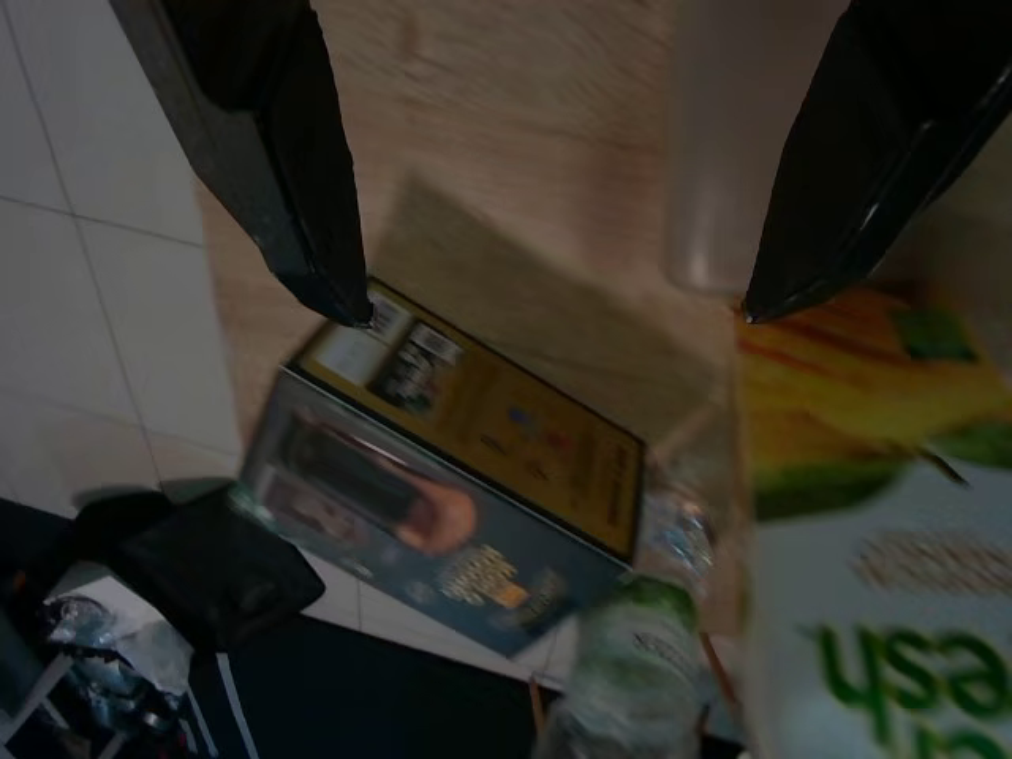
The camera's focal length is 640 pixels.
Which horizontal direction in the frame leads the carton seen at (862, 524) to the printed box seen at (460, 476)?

left

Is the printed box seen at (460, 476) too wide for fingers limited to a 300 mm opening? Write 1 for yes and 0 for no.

0

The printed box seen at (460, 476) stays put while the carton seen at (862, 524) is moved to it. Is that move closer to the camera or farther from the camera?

farther

